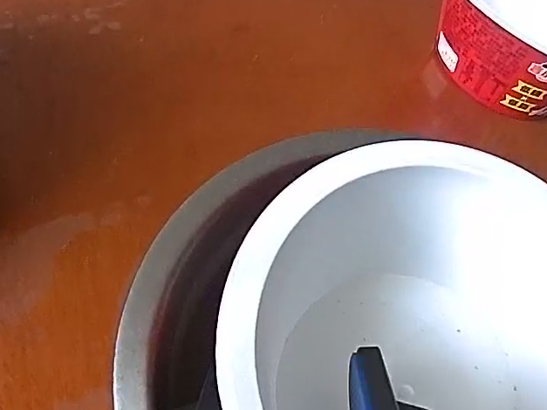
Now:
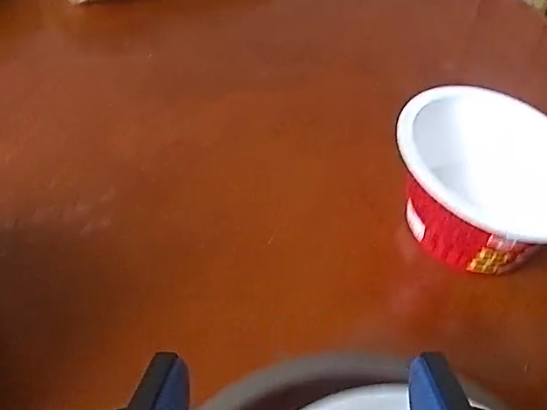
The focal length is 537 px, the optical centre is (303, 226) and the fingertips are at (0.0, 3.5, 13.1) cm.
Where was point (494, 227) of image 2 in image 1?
[541, 45]
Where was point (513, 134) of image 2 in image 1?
out of view
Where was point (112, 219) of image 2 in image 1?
[123, 23]
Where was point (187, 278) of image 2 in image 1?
[202, 80]
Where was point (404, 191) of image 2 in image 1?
[436, 27]
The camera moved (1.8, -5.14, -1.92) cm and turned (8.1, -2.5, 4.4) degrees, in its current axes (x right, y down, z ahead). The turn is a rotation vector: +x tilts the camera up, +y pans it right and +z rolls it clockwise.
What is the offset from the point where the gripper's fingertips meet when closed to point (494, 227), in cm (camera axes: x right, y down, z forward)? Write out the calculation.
In image 1: (541, 45)
Lens distortion: too large to triangulate
Depth by eye ≈ 21.7 cm
Right of the camera ≈ 8.1 cm
Down from the camera ≈ 0.0 cm
From the fingertips = (right, down, depth) - fingertips = (8.1, 0.0, 21.7) - (0.0, 3.5, 13.1) = (8.1, -3.5, 8.6) cm
Between the fingers? no
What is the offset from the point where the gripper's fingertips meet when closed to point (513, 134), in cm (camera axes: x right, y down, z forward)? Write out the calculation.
In image 1: out of view, so can't triangulate
Depth by eye ≈ 28.7 cm
Right of the camera ≈ 12.0 cm
Down from the camera ≈ -5.2 cm
From the fingertips = (right, down, depth) - fingertips = (12.0, -5.2, 28.7) - (0.0, 3.5, 13.1) = (12.0, -8.7, 15.6) cm
Between the fingers? no
